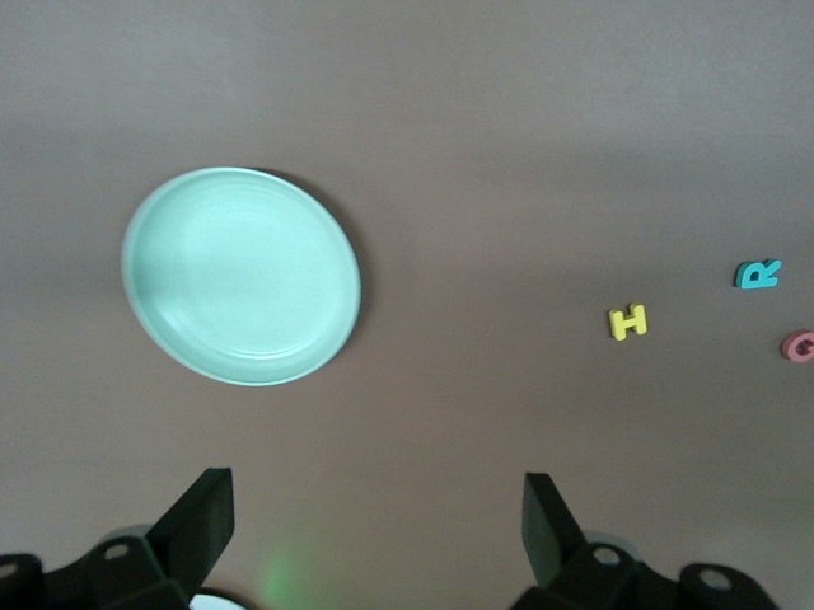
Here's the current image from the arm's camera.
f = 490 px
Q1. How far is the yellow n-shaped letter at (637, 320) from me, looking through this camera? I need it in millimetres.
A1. 469mm.

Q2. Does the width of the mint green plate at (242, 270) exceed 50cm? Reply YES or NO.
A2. NO.

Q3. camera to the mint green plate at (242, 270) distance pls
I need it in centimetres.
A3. 44.2cm.

